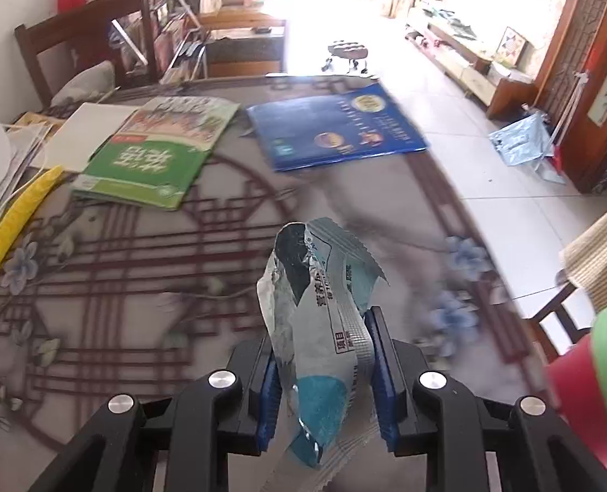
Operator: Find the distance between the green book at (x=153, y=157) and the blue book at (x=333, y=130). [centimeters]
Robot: About 27.5 cm, straight-line.
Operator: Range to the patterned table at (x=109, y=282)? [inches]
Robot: Close to 12.7 in.
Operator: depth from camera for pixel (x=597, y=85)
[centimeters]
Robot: Depth: 133.7 cm.
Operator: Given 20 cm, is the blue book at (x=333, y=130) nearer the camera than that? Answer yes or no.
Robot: no
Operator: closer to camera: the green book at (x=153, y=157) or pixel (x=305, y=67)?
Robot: The closer one is the green book at (x=153, y=157).
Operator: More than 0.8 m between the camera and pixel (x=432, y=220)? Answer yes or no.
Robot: no
